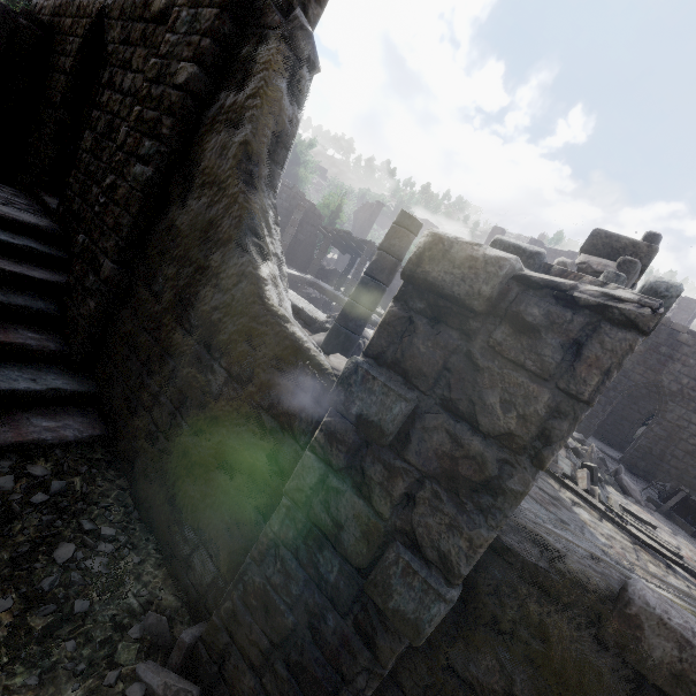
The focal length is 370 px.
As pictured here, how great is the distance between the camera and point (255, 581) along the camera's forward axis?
9.99 feet

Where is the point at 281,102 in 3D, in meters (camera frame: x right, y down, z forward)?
(-0.82, -3.00, 4.43)

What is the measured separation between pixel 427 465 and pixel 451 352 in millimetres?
734

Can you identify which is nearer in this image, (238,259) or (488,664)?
(488,664)

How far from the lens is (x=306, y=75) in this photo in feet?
15.2

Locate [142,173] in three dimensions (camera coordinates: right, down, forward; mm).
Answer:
(-2841, -2411, 4968)

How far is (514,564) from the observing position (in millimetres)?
2362

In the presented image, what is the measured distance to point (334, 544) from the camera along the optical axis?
2.68m

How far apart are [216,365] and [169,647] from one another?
270cm

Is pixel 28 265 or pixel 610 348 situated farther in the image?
pixel 28 265

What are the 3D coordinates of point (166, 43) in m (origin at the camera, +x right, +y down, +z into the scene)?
(-2.61, -4.37, 5.14)

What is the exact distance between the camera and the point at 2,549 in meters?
3.43

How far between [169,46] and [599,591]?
7.51 m

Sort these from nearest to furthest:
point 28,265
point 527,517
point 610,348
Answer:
point 610,348, point 527,517, point 28,265

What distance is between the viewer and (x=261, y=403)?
3.68 metres

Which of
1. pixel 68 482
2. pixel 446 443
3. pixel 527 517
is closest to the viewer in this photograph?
pixel 446 443

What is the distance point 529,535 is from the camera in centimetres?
266

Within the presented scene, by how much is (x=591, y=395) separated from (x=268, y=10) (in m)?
5.59

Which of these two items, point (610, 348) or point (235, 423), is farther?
point (235, 423)

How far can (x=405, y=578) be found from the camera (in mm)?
2335

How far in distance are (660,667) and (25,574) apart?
480cm

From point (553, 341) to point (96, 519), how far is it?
4932 millimetres

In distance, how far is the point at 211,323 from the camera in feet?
13.8
